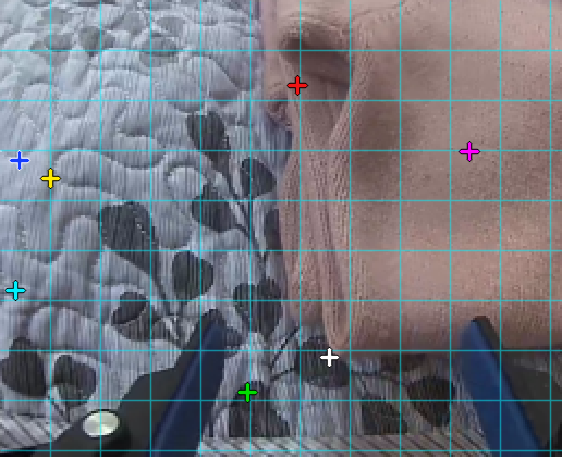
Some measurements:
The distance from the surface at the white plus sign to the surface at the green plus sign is 3.8 cm.
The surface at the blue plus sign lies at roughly 19.2 cm from the camera.
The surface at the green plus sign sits 19.0 cm from the camera.
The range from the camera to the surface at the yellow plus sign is 19.3 cm.
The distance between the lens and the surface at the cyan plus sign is 17.2 cm.
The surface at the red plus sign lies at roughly 20.9 cm from the camera.
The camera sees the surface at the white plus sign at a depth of 20.3 cm.
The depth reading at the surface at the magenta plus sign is 20.5 cm.
